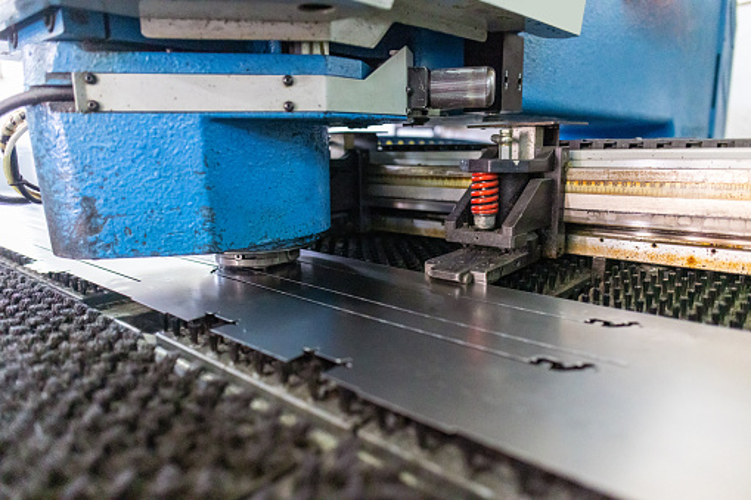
The cylindrical roller is approximately 4.4 cm in width.
The longest visible dimension of the cylindrical roller is 7.4 cm.
The cylindrical roller lies at roughly 77.6 cm from the camera.
Based on the photo, the length of the steel bracket at pixel <247, 92> is estimated at 33.1 cm.
The longest side of the circular metal flange is approximately 10.2 cm.
Between the steel bracket at pixel <247, 92> and the circular metal flange, the one lying at greater depth is the circular metal flange.
